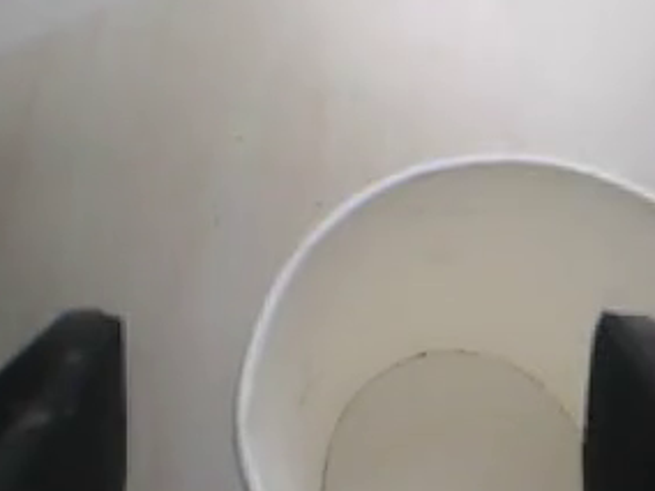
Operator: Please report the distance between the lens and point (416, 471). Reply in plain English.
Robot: Point (416, 471) appears at a camera distance of 236 mm.
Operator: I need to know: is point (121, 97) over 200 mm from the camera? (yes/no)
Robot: Yes.
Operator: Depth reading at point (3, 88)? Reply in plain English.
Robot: The camera sees point (3, 88) at a depth of 273 mm.
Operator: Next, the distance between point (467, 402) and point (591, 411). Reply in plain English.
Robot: Point (467, 402) and point (591, 411) are 122 mm apart.
